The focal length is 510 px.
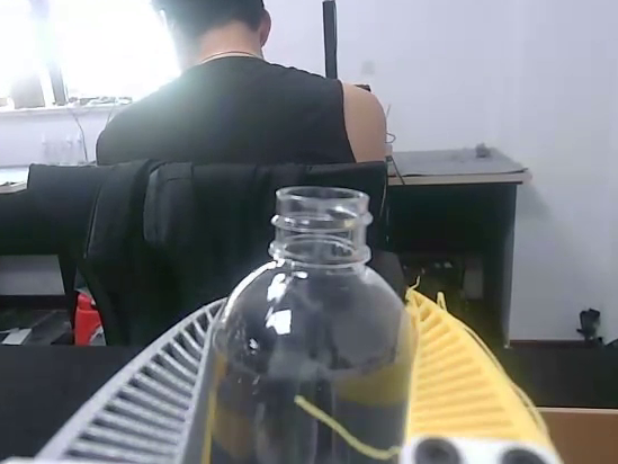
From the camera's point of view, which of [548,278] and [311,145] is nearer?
[311,145]

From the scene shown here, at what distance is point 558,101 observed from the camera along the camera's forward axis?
1733mm

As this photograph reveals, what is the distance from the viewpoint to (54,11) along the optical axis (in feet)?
7.099

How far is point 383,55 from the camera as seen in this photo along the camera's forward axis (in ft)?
6.770

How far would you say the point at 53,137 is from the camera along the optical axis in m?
2.290

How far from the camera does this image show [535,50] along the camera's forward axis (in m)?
1.783

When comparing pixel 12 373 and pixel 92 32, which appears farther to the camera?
pixel 92 32

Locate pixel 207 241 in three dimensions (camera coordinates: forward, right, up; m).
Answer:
(0.664, -0.132, -0.012)

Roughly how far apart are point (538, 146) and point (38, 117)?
2086 millimetres

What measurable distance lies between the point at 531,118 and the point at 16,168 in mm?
2167

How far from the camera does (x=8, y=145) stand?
233.1cm

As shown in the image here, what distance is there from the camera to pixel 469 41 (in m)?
1.973

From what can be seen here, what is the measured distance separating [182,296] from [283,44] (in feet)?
5.368

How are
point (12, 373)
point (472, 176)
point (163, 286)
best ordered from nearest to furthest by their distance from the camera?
point (12, 373)
point (163, 286)
point (472, 176)

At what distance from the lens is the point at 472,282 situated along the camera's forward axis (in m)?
1.984

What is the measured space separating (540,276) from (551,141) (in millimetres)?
482

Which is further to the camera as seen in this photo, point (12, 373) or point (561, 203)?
point (561, 203)

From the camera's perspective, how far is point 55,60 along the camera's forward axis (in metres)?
2.218

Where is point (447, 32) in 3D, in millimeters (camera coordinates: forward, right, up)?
(1987, 544, 785)

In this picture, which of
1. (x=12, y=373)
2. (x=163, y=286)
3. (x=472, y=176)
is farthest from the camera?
(x=472, y=176)

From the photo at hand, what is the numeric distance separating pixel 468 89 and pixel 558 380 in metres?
1.756

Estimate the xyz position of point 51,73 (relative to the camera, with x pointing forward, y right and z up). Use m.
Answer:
(2.235, -1.135, 0.697)

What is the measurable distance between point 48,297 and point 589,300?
214.2cm
